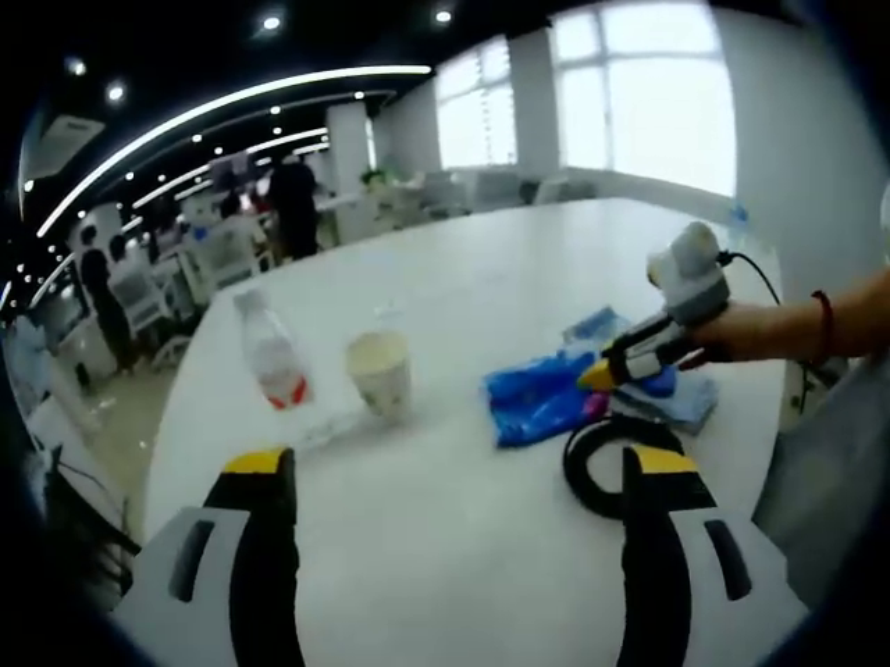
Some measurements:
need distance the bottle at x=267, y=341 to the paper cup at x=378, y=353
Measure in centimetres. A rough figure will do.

That's roughly 11 centimetres.

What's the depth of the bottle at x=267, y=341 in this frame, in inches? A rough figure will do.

It's roughly 8 inches from the lens.

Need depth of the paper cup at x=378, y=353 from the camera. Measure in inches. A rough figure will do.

I'd estimate 11 inches.

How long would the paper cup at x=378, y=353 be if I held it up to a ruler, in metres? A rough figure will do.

I'd guess 0.08 metres.

